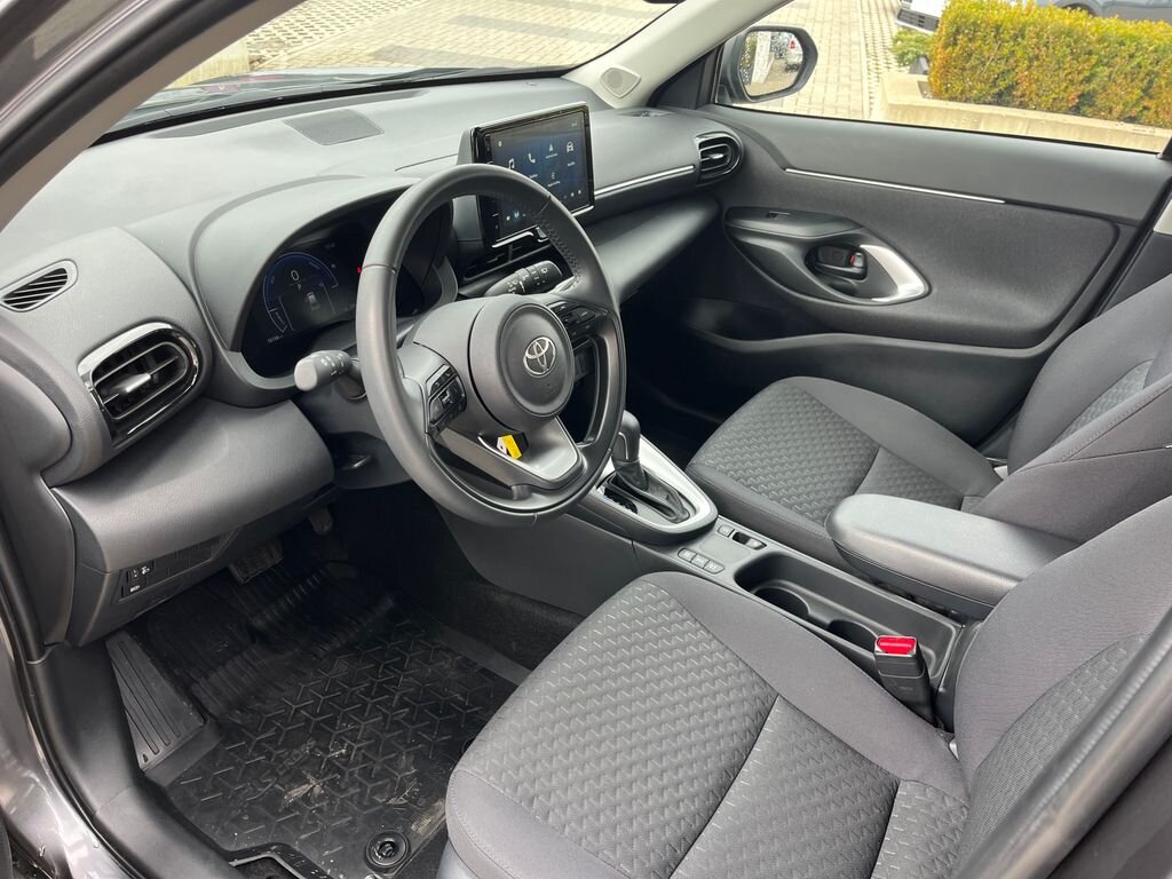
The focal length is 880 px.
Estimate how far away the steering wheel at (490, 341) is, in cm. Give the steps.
Edge pixels: (490, 165), (490, 526)
Real span: about 37.3 cm
Span in pixels = 526 - 165 = 361 px
Depth = focal length * real span / span in pixels = 880 * 37.3 / 361 = 90.9 cm
